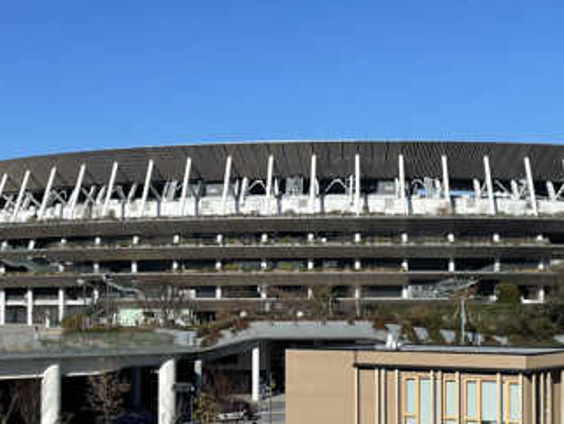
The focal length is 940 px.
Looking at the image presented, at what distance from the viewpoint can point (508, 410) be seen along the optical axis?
3099 centimetres

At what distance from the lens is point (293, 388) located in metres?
35.9

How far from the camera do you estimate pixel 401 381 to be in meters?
33.2

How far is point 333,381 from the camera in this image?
34.9 meters

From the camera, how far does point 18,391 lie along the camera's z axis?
177 feet

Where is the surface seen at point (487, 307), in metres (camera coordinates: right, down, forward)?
(16.50, 7.70, 74.39)

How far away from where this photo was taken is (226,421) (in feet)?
171

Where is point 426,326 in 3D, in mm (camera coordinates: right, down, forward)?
(10806, 8618, 69416)

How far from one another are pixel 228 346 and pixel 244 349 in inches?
140

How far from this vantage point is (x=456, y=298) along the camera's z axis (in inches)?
3099

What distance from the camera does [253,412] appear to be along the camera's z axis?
192ft

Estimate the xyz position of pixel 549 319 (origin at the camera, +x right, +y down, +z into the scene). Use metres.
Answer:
(20.72, 8.38, 71.66)

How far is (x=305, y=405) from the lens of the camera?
35.4m
